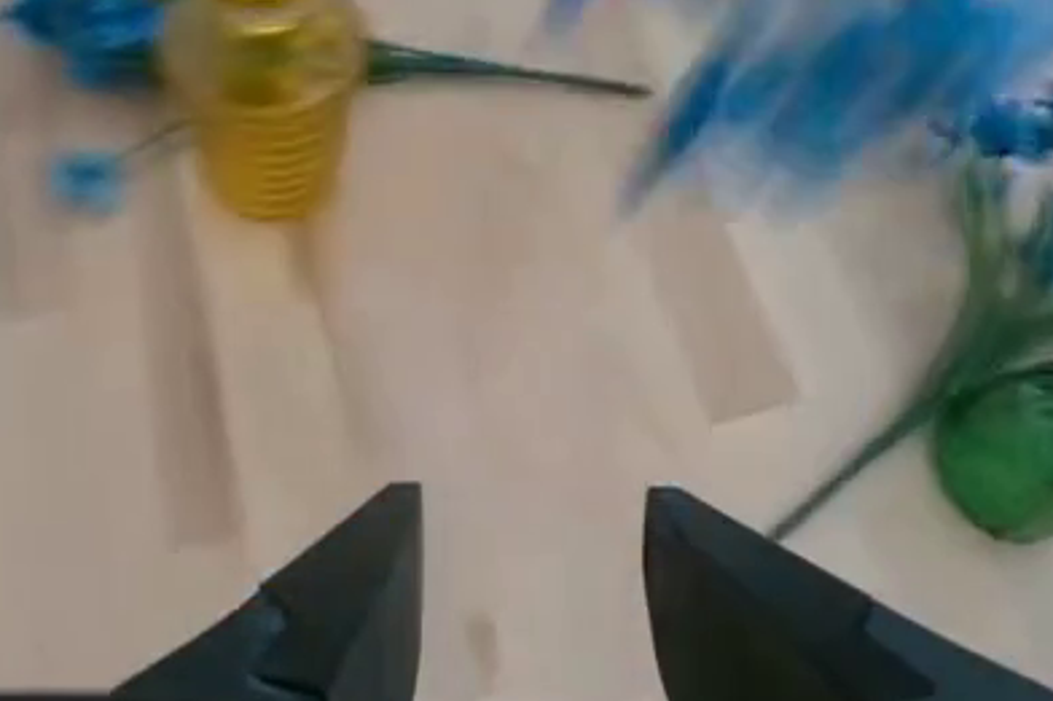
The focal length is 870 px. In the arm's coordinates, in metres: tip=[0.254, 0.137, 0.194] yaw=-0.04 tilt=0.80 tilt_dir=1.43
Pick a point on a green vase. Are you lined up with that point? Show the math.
Green vase: at (1040, 465)
Going straight down, the gripper lands at: (425, 675)
Error right in the picture: about 0.227 m
Error up in the picture: about 0.075 m
Picture right, in the arm's axes = (cos(yaw), sin(yaw)) = (cos(-0.04), sin(-0.04)) = (0.999, -0.040)
Picture up, in the arm's axes = (-sin(yaw), cos(yaw)) = (0.040, 0.999)
Move = error right * picture right + error up * picture up = 0.227 * (0.999, -0.040) + 0.075 * (0.040, 0.999) = (0.230, 0.066) m
Target = tip + move = (0.254, 0.137) + (0.230, 0.066) = (0.484, 0.203) m
Length of the move = sqrt(0.230^2 + 0.066^2) = 0.239 m
Lined up (within 0.02 m)? 0.239 >= 0.02, so no
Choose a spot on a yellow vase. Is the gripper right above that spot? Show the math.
Yellow vase: at (267, 30)
Going straight down, the gripper lands at: (425, 675)
Error right in the picture: about -0.064 m
Error up in the picture: about 0.191 m
Picture right, in the arm's axes = (cos(yaw), sin(yaw)) = (cos(-0.04), sin(-0.04)) = (0.999, -0.040)
Picture up, in the arm's axes = (-sin(yaw), cos(yaw)) = (0.040, 0.999)
Move = error right * picture right + error up * picture up = -0.064 * (0.999, -0.040) + 0.191 * (0.040, 0.999) = (-0.056, 0.193) m
Target = tip + move = (0.254, 0.137) + (-0.056, 0.193) = (0.198, 0.330) m
Length of the move = sqrt((-0.056)^2 + 0.193^2) = 0.201 m
Lined up (within 0.02 m)? 0.201 >= 0.02, so no
